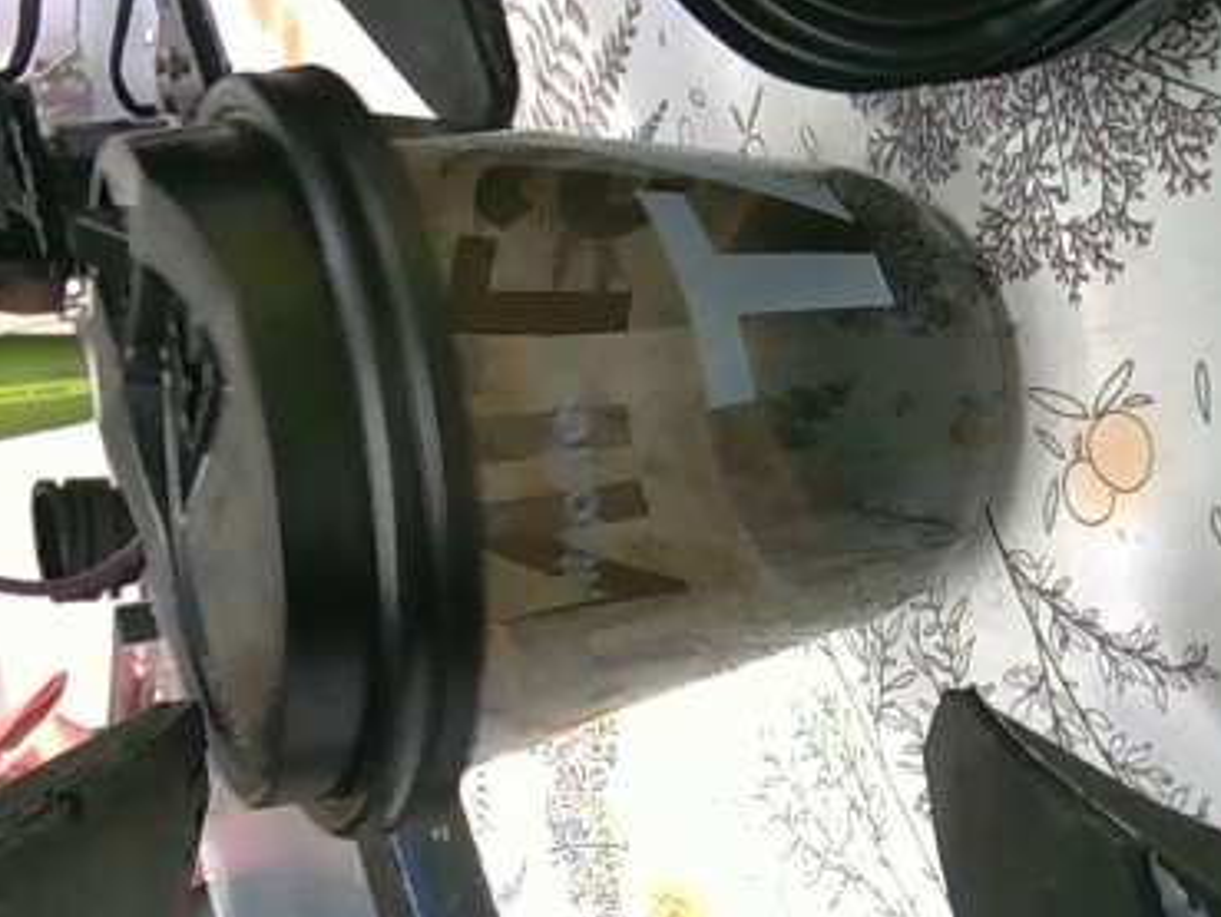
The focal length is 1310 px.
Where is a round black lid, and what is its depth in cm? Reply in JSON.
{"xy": [325, 534], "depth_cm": 12.2}
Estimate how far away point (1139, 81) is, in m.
0.150
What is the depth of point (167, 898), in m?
0.134
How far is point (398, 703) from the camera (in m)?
0.129
